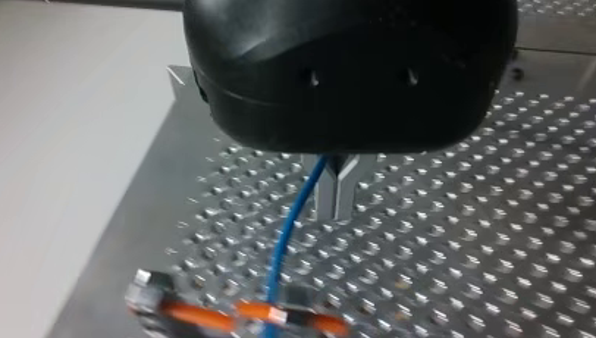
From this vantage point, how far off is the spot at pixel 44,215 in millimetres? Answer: 312
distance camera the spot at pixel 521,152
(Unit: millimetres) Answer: 332
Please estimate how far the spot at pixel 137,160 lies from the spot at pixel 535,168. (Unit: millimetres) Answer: 293
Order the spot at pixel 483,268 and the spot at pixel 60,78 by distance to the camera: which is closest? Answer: spot at pixel 483,268
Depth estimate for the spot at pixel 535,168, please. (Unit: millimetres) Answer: 322
